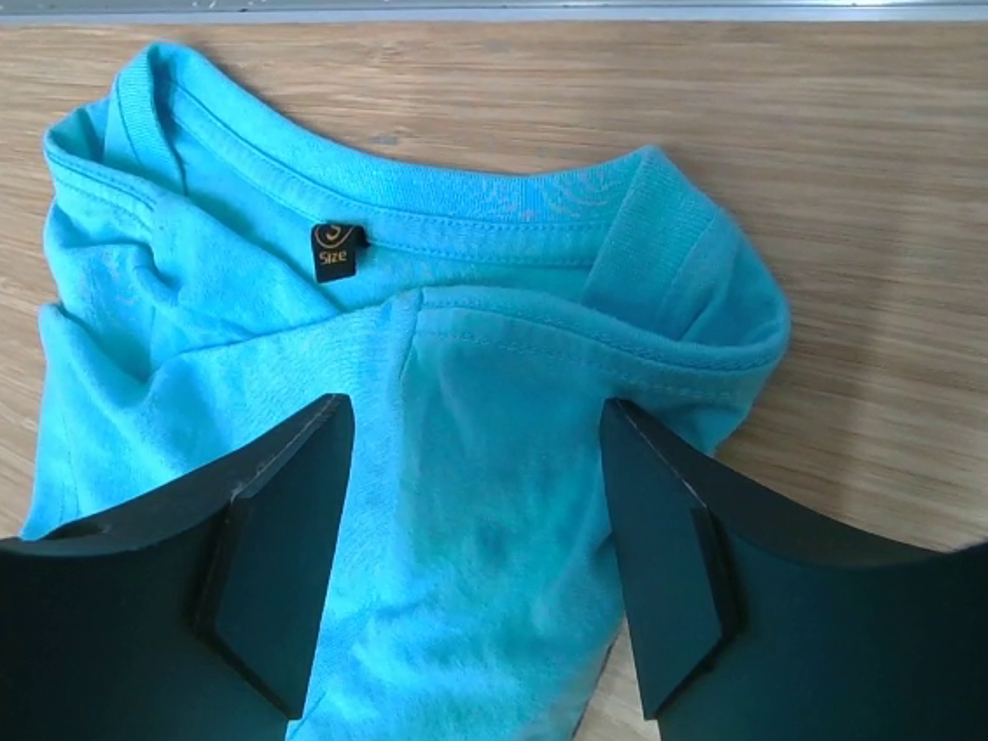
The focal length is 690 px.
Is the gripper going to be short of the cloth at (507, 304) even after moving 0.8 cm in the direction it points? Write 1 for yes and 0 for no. 1
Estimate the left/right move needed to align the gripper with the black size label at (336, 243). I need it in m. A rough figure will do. Left by 0.04 m
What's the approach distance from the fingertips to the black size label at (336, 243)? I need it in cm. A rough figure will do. Approximately 5 cm
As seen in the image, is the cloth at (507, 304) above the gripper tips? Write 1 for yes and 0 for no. 1
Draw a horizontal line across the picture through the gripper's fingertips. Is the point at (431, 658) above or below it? Below
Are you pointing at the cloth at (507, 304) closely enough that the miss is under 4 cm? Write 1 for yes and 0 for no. 1
